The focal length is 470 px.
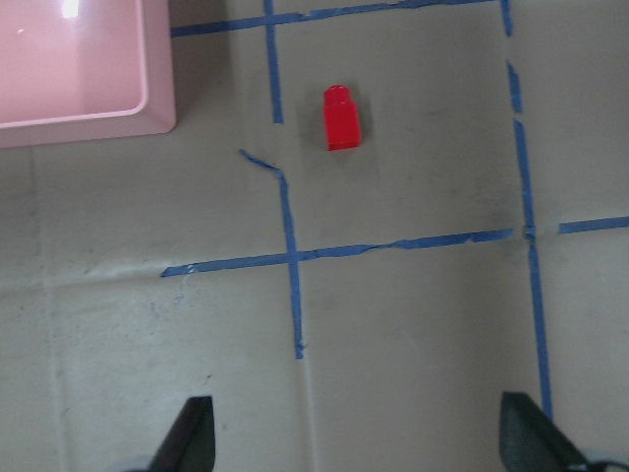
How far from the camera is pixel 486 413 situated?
467 mm

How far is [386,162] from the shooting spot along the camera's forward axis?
472 millimetres

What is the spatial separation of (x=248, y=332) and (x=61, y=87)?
311 mm

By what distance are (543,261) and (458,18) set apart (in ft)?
0.844

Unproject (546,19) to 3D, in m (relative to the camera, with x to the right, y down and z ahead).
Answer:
(0.233, -0.217, 0.469)

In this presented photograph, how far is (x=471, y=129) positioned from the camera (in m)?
0.470

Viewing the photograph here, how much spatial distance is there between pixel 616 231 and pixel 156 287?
0.463 m

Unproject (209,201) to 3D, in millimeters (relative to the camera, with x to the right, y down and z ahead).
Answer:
(-106, -35, 476)

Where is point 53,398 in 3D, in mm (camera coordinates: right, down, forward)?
(-264, 164, 479)

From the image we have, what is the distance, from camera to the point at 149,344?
1.563 feet

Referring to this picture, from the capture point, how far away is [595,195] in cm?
46.6

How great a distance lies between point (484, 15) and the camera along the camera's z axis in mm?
471

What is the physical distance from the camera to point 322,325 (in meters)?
0.472

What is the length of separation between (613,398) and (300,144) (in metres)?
0.401

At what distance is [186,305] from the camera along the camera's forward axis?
476 millimetres

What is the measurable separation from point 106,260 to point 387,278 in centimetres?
28.4

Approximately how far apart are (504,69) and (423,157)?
12.0 centimetres

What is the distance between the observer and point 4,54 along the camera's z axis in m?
0.480
